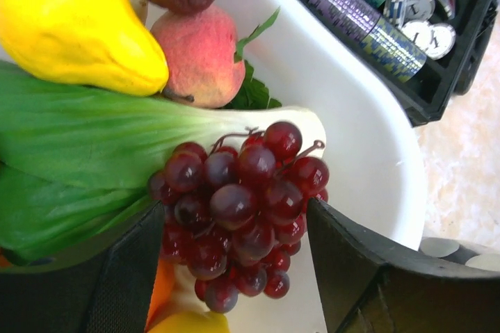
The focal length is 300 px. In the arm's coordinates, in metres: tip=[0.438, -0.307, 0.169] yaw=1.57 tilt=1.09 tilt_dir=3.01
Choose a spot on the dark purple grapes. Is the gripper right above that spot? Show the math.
Dark purple grapes: at (236, 201)
Where the gripper would land: (237, 205)
Gap right in the image ≈ -0.002 m
Gap up in the image ≈ 0.001 m
Image right, in the arm's axes = (cos(yaw), sin(yaw)) = (cos(1.57), sin(1.57)) = (0.001, 1.000)
Image up, in the arm's axes = (-sin(yaw), cos(yaw)) = (-1.000, 0.001)
Move = gap right × image right + gap up × image up = -0.002 × (0.001, 1.000) + 0.001 × (-1.000, 0.001) = (-0.001, -0.002) m
New position = tip + move = (0.438, -0.307) + (-0.001, -0.002) = (0.437, -0.309) m
Length of the move = √((-0.001)² + (-0.002)²) = 0.002 m
Lined up (within 0.02 m)? 0.002 < 0.02, so yes
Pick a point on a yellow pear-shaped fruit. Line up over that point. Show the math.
Yellow pear-shaped fruit: at (76, 41)
Where the gripper would land: (237, 205)
Gap right in the image ≈ -0.081 m
Gap up in the image ≈ 0.077 m
Image right, in the arm's axes = (cos(yaw), sin(yaw)) = (cos(1.57), sin(1.57)) = (0.001, 1.000)
Image up, in the arm's axes = (-sin(yaw), cos(yaw)) = (-1.000, 0.001)
Move = gap right × image right + gap up × image up = -0.081 × (0.001, 1.000) + 0.077 × (-1.000, 0.001) = (-0.077, -0.081) m
New position = tip + move = (0.438, -0.307) + (-0.077, -0.081) = (0.361, -0.388) m
Length of the move = √((-0.077)² + (-0.081)²) = 0.112 m
Lined up before moving (within 0.02 m)? 0.112 ≥ 0.02, so no
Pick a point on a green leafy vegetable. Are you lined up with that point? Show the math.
Green leafy vegetable: at (76, 138)
Where the gripper would land: (237, 205)
Gap right in the image ≈ -0.083 m
Gap up in the image ≈ 0.036 m
Image right, in the arm's axes = (cos(yaw), sin(yaw)) = (cos(1.57), sin(1.57)) = (0.001, 1.000)
Image up, in the arm's axes = (-sin(yaw), cos(yaw)) = (-1.000, 0.001)
Move = gap right × image right + gap up × image up = -0.083 × (0.001, 1.000) + 0.036 × (-1.000, 0.001) = (-0.036, -0.083) m
New position = tip + move = (0.438, -0.307) + (-0.036, -0.083) = (0.402, -0.390) m
Length of the move = √((-0.036)² + (-0.083)²) = 0.090 m
Lined up (within 0.02 m)? 0.090 ≥ 0.02, so no
